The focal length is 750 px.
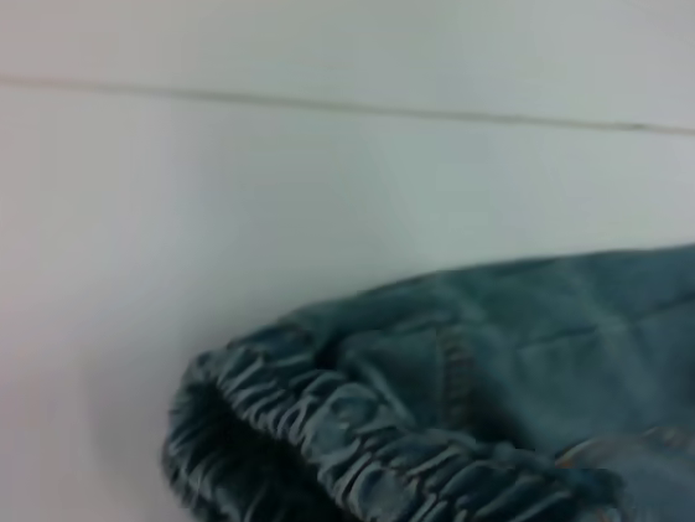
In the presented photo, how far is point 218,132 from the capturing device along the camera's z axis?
0.334 m

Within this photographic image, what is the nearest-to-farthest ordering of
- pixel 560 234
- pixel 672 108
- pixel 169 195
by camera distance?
pixel 169 195, pixel 560 234, pixel 672 108

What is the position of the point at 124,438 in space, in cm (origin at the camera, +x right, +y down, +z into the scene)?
(-7.3, 5.8, 24.8)

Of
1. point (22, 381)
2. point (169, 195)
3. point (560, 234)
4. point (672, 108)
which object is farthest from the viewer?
point (672, 108)

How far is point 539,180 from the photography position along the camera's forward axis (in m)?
0.415

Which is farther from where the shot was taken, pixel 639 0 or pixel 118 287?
pixel 639 0

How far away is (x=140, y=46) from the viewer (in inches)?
13.43

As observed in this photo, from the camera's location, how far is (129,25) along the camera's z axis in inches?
13.58

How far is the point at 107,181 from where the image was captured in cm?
29.7

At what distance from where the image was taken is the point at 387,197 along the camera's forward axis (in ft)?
1.174

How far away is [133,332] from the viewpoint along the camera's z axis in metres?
0.269

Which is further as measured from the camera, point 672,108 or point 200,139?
point 672,108

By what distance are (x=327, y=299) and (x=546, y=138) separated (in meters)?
0.197

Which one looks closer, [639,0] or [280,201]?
[280,201]

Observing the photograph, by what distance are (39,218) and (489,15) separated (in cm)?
32.0

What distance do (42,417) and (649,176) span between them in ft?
1.216

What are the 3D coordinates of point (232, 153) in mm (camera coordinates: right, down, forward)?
(-51, -47, 331)

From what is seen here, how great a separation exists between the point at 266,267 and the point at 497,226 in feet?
0.433

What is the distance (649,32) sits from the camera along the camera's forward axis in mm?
561

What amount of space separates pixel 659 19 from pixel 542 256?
30.5cm

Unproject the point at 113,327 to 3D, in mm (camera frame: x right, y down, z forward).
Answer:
(-82, 24, 267)

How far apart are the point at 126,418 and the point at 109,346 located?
0.027 metres

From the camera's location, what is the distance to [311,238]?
0.325 m
